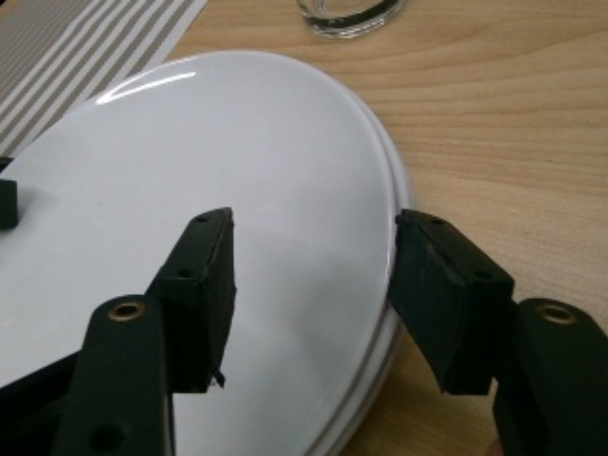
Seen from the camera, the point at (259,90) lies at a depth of 18 cm.
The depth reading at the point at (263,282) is 14 cm.
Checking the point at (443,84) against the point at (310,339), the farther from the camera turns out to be the point at (443,84).
